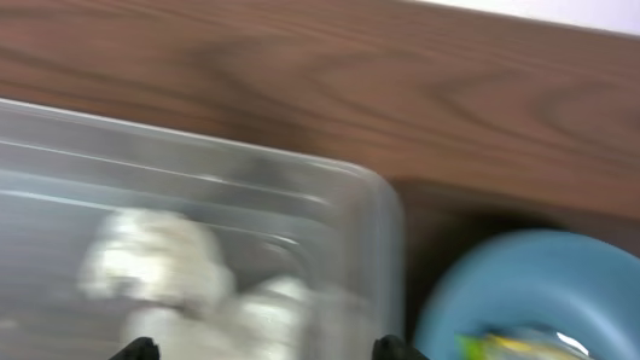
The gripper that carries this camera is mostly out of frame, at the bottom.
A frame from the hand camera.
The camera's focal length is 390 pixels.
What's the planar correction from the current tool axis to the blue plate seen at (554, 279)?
Move 19.9 cm right and 8.2 cm down.
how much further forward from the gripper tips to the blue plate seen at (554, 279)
The blue plate is 15.0 cm ahead.
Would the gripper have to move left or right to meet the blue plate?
Right.
